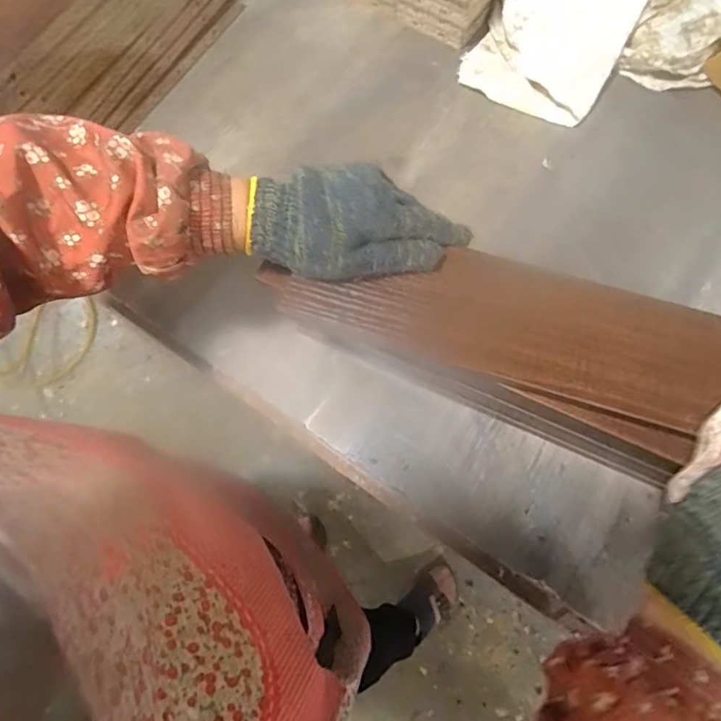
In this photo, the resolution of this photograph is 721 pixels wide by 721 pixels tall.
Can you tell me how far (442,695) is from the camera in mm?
1109

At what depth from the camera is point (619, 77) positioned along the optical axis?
519mm

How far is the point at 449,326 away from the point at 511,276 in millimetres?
54

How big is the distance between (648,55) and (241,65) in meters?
0.42

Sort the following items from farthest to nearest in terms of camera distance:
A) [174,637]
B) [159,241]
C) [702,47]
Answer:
[702,47] → [159,241] → [174,637]

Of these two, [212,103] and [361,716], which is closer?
[212,103]

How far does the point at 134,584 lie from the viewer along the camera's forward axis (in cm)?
24.3

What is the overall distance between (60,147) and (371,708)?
118.0cm

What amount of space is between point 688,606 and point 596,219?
321 millimetres

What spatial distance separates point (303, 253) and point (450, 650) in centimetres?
107.5

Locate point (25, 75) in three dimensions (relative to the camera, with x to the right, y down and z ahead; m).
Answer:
(-0.275, -0.235, 0.438)

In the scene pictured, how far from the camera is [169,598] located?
26.2cm

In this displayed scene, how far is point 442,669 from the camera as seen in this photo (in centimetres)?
113.8

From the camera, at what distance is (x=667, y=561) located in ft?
0.96

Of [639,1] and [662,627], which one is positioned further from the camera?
[639,1]

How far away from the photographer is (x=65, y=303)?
1.47m

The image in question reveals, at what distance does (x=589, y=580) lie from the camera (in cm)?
39.2

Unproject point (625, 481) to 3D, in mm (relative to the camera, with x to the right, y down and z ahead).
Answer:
(205, 93, 412)

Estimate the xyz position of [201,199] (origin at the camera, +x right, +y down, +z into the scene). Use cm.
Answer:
(-9.6, -9.8, 32.6)

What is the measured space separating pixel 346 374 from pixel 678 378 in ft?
0.80

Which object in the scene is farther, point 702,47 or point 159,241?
point 702,47

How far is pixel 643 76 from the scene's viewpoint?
518 millimetres

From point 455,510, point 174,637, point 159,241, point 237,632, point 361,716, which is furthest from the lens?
point 361,716
